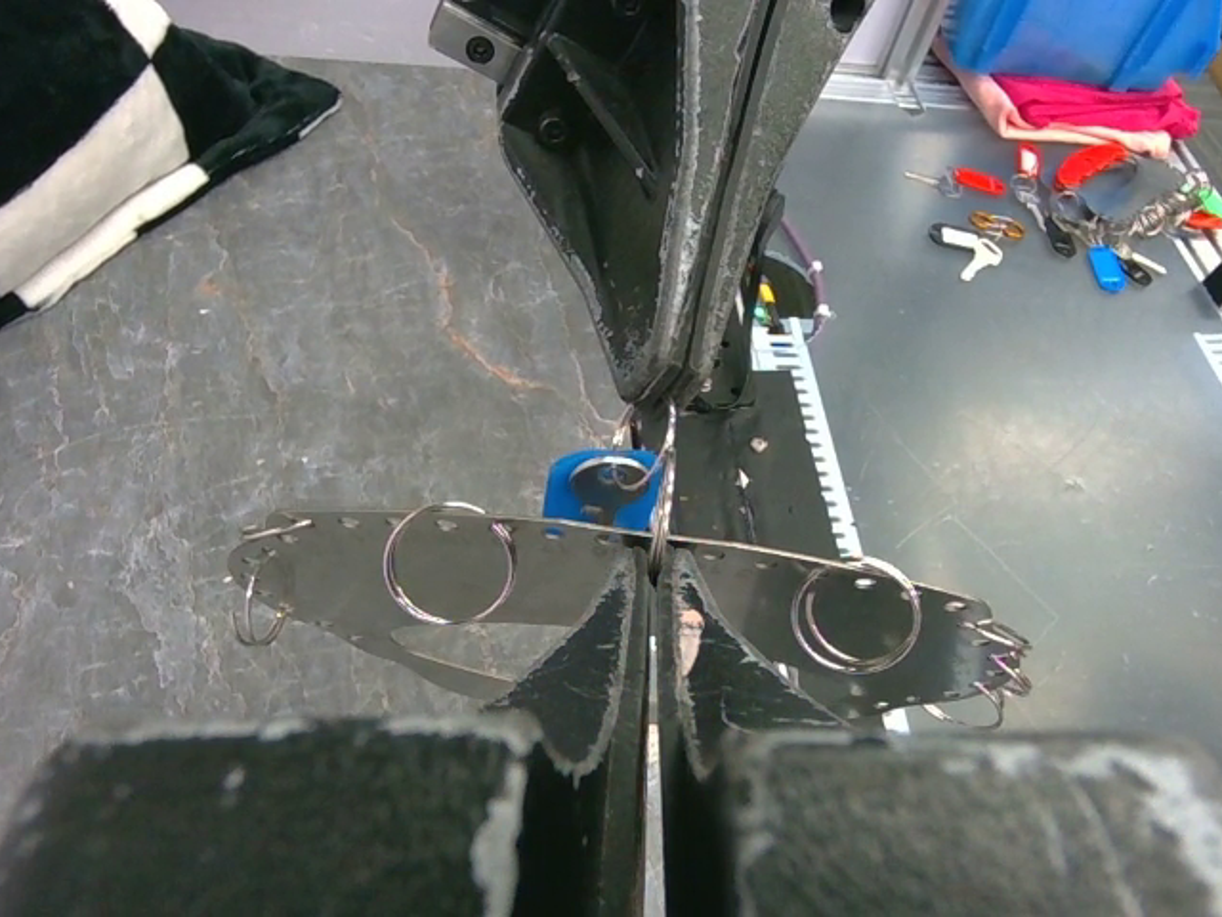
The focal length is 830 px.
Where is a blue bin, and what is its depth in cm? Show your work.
Location: (1104, 42)
Edges: (949, 44), (1219, 44)
Span in pixels = 1219 − 949 = 270 px
Actual span ≈ 24.4 cm
Distance from the camera = focal length × actual span ÷ span in pixels = 830 × 24.4 ÷ 270 = 75.0 cm
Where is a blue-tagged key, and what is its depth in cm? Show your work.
Location: (602, 488)
Edges: (549, 476), (657, 492)
Span in pixels = √((657 − 549)² + (492 − 476)²) = 109 px
Actual span ≈ 2.2 cm
Distance from the camera = focal length × actual span ÷ span in pixels = 830 × 2.2 ÷ 109 = 16.8 cm
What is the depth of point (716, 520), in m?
0.499
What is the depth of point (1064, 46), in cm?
75.4
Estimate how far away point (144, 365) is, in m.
0.493
